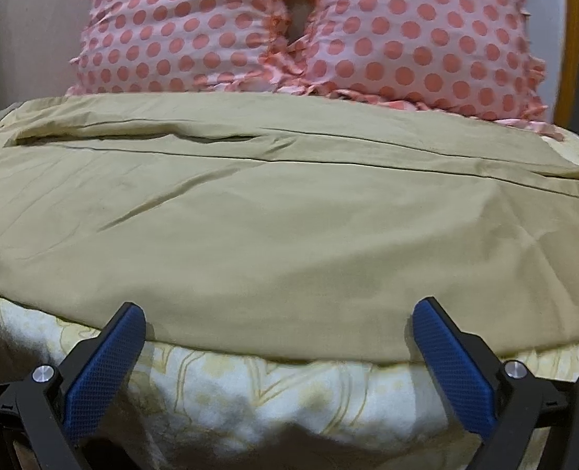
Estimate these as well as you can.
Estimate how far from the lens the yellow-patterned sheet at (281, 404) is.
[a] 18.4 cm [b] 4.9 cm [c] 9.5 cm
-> [c] 9.5 cm
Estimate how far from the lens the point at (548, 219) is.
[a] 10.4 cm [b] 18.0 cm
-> [b] 18.0 cm
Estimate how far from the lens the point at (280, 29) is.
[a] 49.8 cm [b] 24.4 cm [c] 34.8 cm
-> [a] 49.8 cm
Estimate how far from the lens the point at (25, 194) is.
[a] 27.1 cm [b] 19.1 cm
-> [b] 19.1 cm
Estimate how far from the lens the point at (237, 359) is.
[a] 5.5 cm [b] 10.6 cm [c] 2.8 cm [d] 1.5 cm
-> [b] 10.6 cm
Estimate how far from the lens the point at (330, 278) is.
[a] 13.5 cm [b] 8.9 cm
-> [a] 13.5 cm
